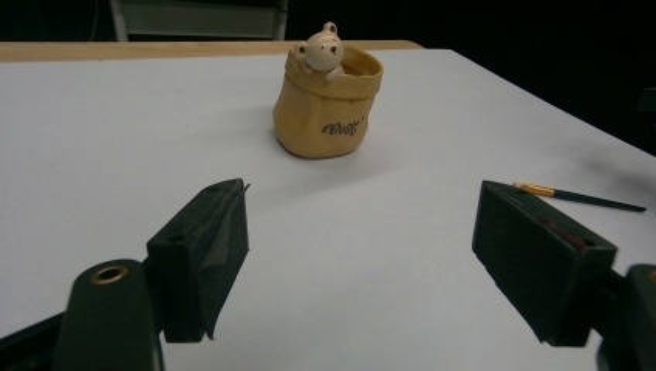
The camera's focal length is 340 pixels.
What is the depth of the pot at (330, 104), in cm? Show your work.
Physical size ≈ 9.5 cm
Edge pixels: (307, 157), (343, 42)
Apparent size = √((343 − 307)² + (157 − 42)²) = 121 px
Depth = focal length × physical size ÷ apparent size = 340 × 9.5 ÷ 121 = 26.7 cm
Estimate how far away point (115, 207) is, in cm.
20.8
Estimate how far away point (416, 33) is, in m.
1.180
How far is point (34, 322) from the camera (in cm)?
15.0
